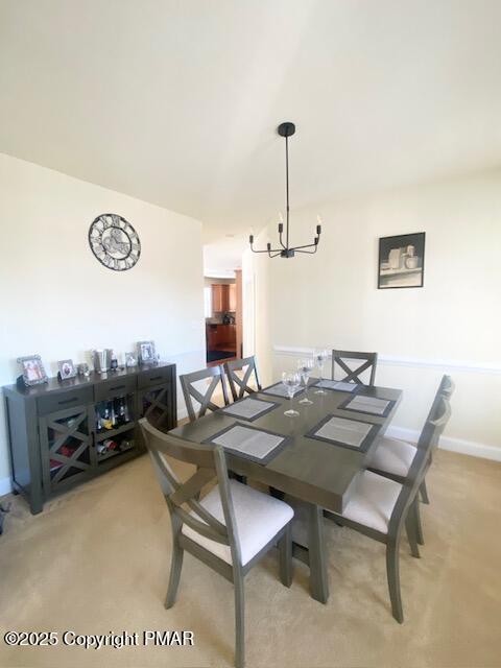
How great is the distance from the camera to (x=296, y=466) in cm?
123

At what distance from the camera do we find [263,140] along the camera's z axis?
2037 millimetres

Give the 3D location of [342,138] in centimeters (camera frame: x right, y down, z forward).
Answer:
(66, -140, 204)

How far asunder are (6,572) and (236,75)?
9.60 ft

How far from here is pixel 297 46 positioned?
132 cm

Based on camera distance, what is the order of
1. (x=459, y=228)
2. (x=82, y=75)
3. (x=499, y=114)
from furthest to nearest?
(x=459, y=228), (x=499, y=114), (x=82, y=75)

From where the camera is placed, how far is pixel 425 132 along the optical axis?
198cm

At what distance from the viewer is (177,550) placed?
1.35 metres

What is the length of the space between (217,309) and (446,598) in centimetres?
888

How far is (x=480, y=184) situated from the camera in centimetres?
255

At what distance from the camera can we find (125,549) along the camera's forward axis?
1.69 meters

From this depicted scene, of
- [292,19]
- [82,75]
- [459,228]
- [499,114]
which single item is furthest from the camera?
[459,228]

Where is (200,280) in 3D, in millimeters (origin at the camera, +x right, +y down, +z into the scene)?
(-671, -728, 3863)

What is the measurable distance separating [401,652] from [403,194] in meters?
3.34

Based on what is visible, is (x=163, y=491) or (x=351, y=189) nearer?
(x=163, y=491)

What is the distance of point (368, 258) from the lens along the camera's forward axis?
3.12 metres

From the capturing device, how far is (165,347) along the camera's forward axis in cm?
346

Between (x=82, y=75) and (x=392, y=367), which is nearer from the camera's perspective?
(x=82, y=75)

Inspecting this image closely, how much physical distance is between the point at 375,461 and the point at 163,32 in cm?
248

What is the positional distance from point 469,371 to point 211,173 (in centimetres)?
301

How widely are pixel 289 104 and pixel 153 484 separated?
2.83 meters

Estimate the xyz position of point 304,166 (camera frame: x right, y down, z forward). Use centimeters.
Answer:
(46, -143, 244)
